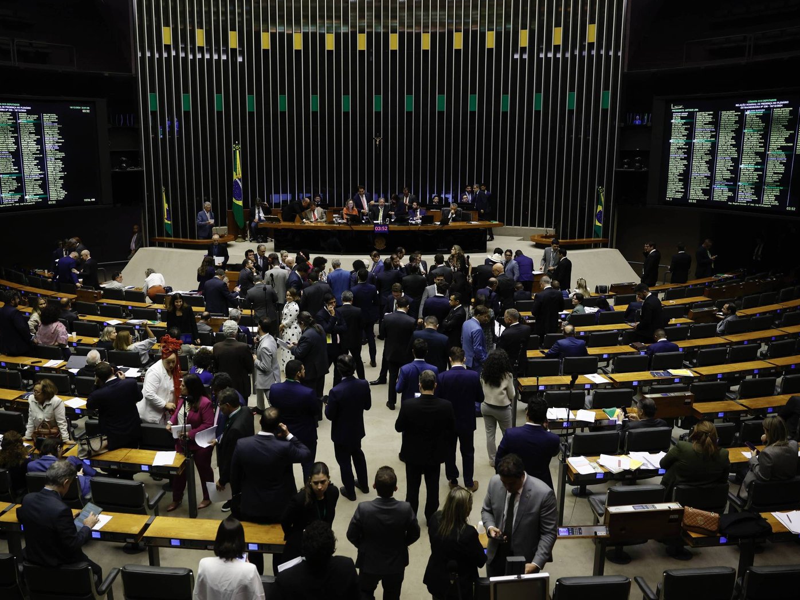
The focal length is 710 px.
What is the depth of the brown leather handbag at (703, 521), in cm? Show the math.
Edges: (682, 517), (719, 526)
Actual size ≈ 26.4 cm
Apparent size = √((719 - 682)² + (526 - 517)²) = 38 px
Depth = focal length · actual size / apparent size = 710 · 26.4 / 38 = 493.3 cm
